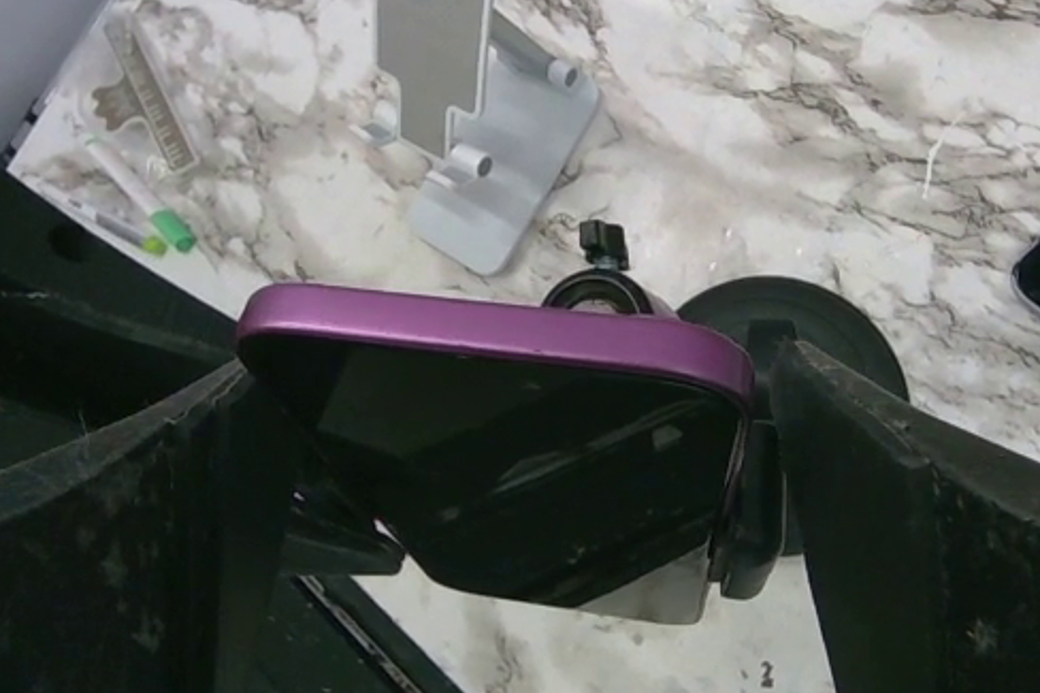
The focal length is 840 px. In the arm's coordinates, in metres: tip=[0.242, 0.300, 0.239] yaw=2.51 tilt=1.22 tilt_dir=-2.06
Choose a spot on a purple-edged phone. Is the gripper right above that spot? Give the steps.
Purple-edged phone: pixel (546, 457)
Going straight down, the gripper lands at: (536, 365)
Gap right in the picture ≈ 0.007 m
Gap up in the picture ≈ -0.017 m
Picture right, in the arm's axes = (cos(yaw), sin(yaw)) = (cos(2.51), sin(2.51)) = (-0.807, 0.590)
Picture up, in the arm's axes = (-sin(yaw), cos(yaw)) = (-0.590, -0.807)
Move = gap right * picture right + gap up * picture up = 0.007 * (-0.807, 0.590) + (-0.017) * (-0.590, -0.807) = (0.004, 0.018) m
New position = tip + move = (0.242, 0.300) + (0.004, 0.018) = (0.246, 0.318) m
Length of the move = sqrt(0.004^2 + 0.018^2) = 0.018 m
Lined up (within 0.02 m)? 0.018 < 0.02, so yes
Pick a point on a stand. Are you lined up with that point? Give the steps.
Stand: pixel (499, 126)
Going straight down, the gripper lands at: (536, 365)
Gap right in the picture ≈ -0.112 m
Gap up in the picture ≈ 0.165 m
Picture right, in the arm's axes = (cos(yaw), sin(yaw)) = (cos(2.51), sin(2.51)) = (-0.807, 0.590)
Picture up, in the arm's axes = (-sin(yaw), cos(yaw)) = (-0.590, -0.807)
Move = gap right * picture right + gap up * picture up = -0.112 * (-0.807, 0.590) + 0.165 * (-0.590, -0.807) = (-0.007, -0.199) m
New position = tip + move = (0.242, 0.300) + (-0.007, -0.199) = (0.235, 0.101) m
Length of the move = sqrt((-0.007)^2 + (-0.199)^2) = 0.199 m
Lined up (within 0.02 m)? 0.199 >= 0.02, so no
